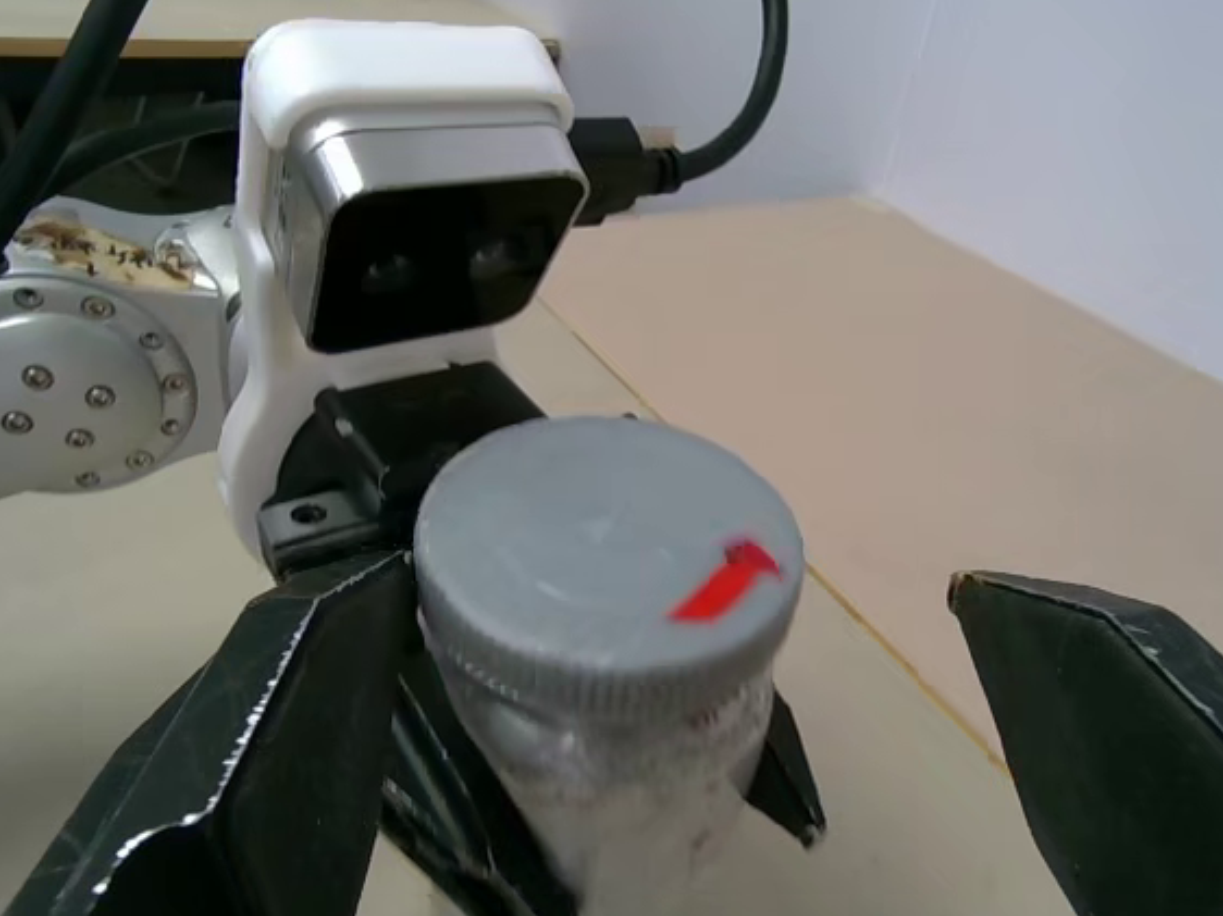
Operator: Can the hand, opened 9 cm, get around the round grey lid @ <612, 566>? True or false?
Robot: True
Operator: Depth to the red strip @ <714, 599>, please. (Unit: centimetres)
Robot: That's 9.4 cm.
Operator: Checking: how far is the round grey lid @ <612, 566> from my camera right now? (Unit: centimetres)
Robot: Estimated at 9.7 cm.
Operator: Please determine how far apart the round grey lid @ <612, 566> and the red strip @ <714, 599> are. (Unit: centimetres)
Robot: It comes to 1.2 cm.
